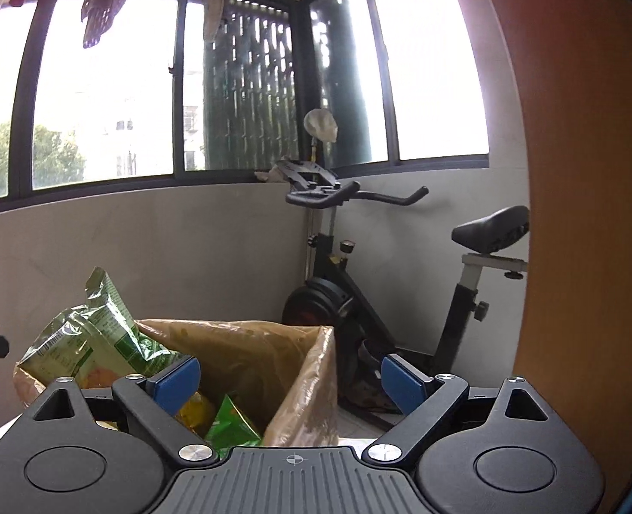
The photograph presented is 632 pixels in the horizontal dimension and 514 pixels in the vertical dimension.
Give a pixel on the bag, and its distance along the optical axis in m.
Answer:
(302,383), 0.224 m

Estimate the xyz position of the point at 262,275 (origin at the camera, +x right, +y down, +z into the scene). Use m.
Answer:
(-0.249, 0.084, 1.491)

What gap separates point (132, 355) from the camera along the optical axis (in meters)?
0.261

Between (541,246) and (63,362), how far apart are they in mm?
595

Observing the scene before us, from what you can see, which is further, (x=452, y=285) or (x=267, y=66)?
(x=267, y=66)

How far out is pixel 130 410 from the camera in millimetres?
65

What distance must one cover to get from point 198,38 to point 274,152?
2.665ft

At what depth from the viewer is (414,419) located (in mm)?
68

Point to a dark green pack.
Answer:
[233, 426]

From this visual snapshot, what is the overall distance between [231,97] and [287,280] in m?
1.065

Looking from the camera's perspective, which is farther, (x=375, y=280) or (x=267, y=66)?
(x=267, y=66)

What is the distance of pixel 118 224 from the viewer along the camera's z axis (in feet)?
3.458

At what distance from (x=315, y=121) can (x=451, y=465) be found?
1.711 meters

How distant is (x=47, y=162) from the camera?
96.6 cm

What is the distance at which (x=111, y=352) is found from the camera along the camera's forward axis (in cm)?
24.9

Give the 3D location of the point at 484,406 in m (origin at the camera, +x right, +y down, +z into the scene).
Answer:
(0.050, 0.042, 0.077)

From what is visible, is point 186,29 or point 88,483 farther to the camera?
point 186,29

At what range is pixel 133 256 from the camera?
1100mm

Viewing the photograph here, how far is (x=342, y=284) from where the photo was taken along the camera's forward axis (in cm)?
117.4
